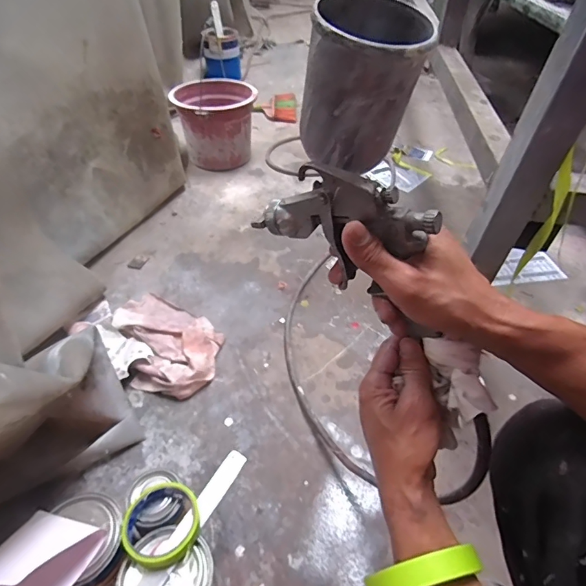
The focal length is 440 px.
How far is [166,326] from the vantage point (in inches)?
37.37

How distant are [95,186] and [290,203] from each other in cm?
92.0

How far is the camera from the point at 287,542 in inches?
25.77

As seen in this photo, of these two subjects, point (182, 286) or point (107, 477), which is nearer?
point (107, 477)

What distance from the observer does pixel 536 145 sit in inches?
20.14

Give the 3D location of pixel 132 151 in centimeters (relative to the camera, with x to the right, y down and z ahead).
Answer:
(-42.8, -37.8, 115.9)

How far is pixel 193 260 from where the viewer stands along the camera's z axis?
116.7 centimetres

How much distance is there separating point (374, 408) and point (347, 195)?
0.172 meters

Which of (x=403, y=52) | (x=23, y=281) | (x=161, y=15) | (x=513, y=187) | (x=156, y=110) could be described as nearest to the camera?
(x=403, y=52)

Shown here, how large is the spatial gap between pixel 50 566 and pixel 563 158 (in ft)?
2.479

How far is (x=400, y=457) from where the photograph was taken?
33.3cm

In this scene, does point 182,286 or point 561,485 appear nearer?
point 561,485

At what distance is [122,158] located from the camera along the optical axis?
1.137 metres

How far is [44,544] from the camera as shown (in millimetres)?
495

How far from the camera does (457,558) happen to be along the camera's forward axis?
32.0 centimetres

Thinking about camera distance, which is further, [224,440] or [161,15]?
[161,15]

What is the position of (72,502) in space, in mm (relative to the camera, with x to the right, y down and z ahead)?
(-282, 269, 557)

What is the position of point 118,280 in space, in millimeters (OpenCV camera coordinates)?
(-442, -32, 1103)

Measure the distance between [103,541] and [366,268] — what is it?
482mm

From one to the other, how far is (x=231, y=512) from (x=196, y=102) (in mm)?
1242

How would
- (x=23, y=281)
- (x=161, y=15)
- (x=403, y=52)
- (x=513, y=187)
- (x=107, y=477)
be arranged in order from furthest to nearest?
(x=161, y=15) → (x=23, y=281) → (x=107, y=477) → (x=513, y=187) → (x=403, y=52)

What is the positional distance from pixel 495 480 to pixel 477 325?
18.8 centimetres

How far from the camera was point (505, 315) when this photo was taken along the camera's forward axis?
297 millimetres
